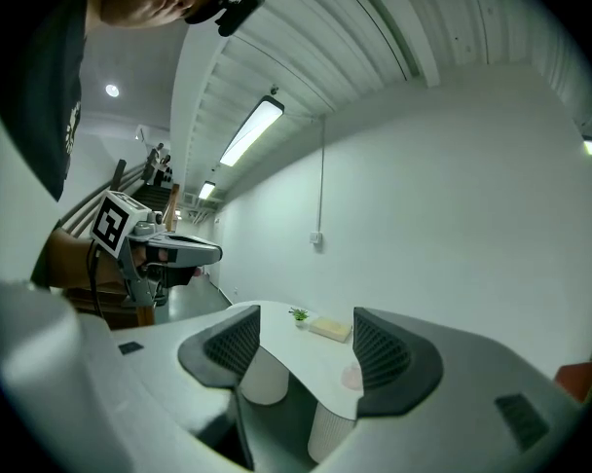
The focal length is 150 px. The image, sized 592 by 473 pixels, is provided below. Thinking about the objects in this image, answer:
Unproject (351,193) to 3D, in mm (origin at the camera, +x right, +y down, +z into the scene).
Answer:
(387, -305, 973)

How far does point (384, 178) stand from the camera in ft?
2.613

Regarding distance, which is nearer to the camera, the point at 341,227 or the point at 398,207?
the point at 398,207

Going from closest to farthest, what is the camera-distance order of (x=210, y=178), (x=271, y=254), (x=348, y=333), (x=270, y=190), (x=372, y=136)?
(x=348, y=333) → (x=372, y=136) → (x=271, y=254) → (x=270, y=190) → (x=210, y=178)

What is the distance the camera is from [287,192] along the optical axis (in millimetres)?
1535

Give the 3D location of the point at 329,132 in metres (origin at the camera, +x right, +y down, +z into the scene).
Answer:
(0.307, -0.964, 1.173)

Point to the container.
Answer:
(351, 376)

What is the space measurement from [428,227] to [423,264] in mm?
193

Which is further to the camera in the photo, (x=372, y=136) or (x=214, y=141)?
(x=214, y=141)

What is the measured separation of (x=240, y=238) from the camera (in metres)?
2.398

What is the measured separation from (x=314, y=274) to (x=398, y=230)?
693 millimetres

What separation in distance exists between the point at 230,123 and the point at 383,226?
189.6 centimetres

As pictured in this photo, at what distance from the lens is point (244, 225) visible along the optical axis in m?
2.299

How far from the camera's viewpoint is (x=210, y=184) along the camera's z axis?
95.08 inches

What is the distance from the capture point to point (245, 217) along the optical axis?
231.9 centimetres

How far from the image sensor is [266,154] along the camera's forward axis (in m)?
2.025

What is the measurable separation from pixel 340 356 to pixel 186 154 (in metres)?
2.739

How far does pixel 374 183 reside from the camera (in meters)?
0.845
